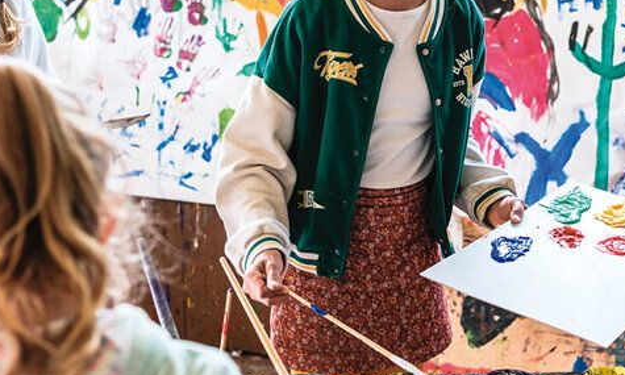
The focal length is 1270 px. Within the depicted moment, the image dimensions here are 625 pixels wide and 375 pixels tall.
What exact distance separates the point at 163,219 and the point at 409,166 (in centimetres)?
188

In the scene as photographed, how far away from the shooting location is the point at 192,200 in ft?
12.4

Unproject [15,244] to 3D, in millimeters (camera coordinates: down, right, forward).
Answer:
(45, -239, 1041)

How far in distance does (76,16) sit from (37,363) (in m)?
2.81

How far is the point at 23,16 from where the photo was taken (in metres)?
2.25

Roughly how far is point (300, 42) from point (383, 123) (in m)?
0.19

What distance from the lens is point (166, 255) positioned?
13.1 feet

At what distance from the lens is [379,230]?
2.09 m

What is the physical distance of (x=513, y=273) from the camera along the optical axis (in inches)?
79.4

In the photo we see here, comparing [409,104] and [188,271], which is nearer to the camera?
[409,104]

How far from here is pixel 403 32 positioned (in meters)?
2.08

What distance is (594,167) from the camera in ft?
10.9

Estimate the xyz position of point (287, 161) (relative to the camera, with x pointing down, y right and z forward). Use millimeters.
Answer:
(-43, -40, 2052)

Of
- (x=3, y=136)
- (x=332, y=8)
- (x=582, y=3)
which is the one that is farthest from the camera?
(x=582, y=3)

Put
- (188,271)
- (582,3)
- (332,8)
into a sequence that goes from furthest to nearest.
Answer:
1. (188,271)
2. (582,3)
3. (332,8)

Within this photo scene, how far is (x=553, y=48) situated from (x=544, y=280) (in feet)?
4.70

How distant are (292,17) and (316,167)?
0.25 m

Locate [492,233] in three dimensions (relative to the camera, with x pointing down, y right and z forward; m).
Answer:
(0.08, 0.30, 2.12)

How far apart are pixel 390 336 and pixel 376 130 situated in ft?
1.12

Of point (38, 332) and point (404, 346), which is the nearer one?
point (38, 332)

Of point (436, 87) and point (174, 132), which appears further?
point (174, 132)

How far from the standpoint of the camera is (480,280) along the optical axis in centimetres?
198

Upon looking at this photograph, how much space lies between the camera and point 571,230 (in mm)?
2123
